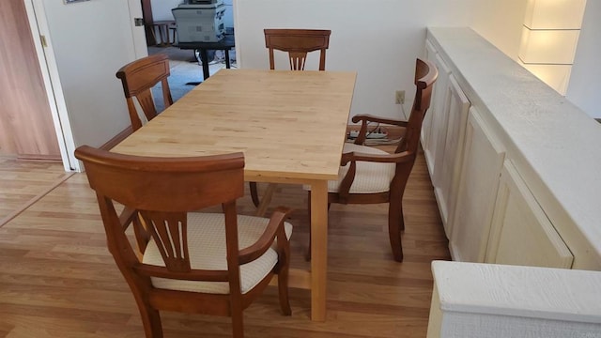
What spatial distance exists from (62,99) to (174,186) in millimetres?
2448

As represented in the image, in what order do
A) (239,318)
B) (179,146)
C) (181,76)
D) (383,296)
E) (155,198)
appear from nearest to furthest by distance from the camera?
1. (155,198)
2. (239,318)
3. (179,146)
4. (383,296)
5. (181,76)

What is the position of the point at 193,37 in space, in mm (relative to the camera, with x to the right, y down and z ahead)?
(-1117, -1383, 4715)

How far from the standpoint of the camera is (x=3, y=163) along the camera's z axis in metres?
3.46

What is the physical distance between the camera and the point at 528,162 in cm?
122

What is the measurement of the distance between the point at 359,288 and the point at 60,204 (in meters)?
2.00

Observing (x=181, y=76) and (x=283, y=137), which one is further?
(x=181, y=76)

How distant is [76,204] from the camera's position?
2861 millimetres

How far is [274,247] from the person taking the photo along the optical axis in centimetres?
159

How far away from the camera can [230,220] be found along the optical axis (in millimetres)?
1180

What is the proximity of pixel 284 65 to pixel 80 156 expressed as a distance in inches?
112

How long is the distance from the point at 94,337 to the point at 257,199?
1234mm

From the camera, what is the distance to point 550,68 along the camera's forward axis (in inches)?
139

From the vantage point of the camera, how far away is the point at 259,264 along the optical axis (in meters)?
1.49

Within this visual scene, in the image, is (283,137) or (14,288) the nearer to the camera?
(283,137)

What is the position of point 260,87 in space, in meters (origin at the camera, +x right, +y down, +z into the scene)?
(-0.22, -0.44, 2.44)

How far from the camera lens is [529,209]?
3.96ft

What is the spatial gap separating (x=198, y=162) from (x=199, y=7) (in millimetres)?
3929

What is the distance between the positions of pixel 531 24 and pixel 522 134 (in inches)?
96.3

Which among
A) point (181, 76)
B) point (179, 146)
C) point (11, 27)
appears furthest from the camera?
point (181, 76)

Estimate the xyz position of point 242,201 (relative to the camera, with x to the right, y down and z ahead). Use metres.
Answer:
(-0.37, 0.21, 2.87)

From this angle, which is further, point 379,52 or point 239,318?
point 379,52

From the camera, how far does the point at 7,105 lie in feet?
10.7
